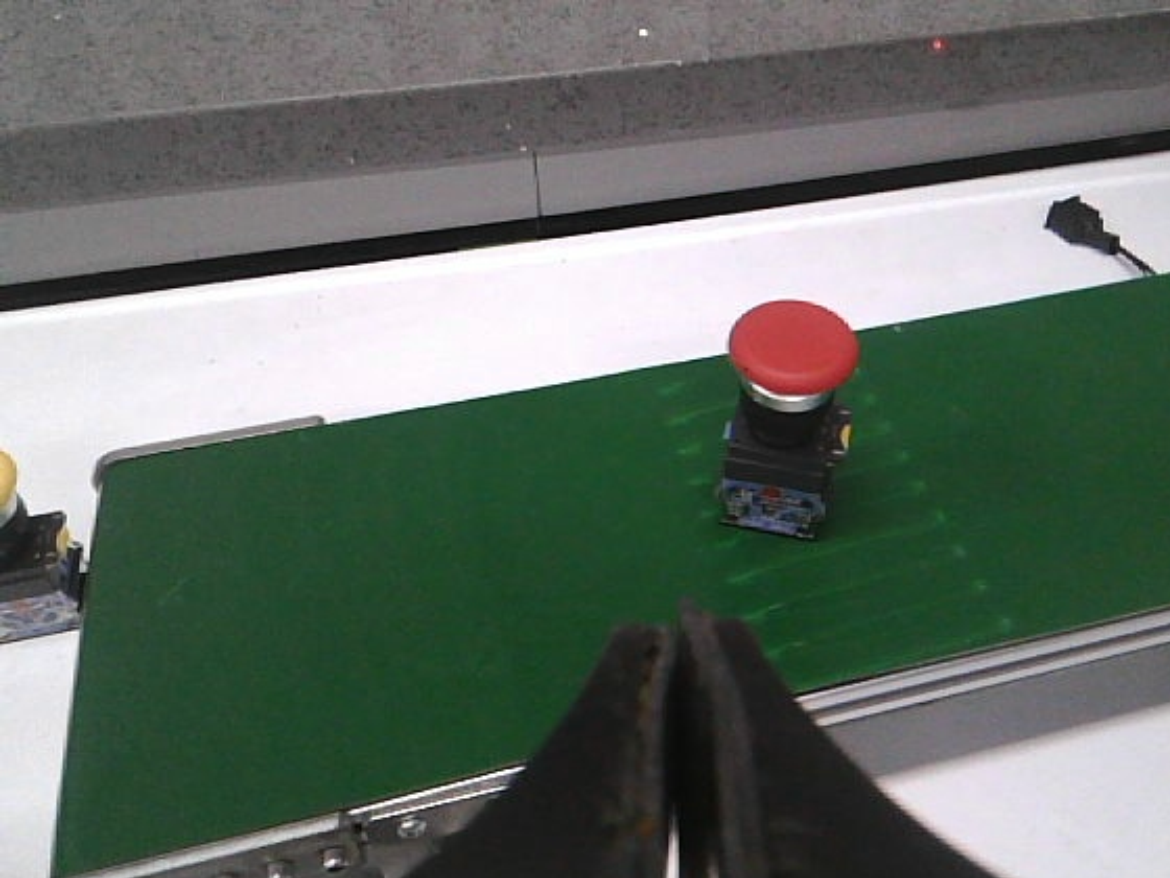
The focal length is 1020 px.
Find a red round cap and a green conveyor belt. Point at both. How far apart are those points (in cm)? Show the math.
Red round cap: at (790, 345), depth ≈ 29.3 cm
Green conveyor belt: at (345, 615), depth ≈ 32.1 cm
Gap in the image plane ≈ 15.8 cm
Depth gap = 32.1 − 29.3 = 2.8 cm
Total distance = √(gap in the image plane² + depth gap²) = √(15.8² + 2.8²) = 16.0 cm
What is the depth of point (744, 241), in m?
0.564
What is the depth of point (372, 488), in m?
0.356
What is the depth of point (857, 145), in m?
0.569
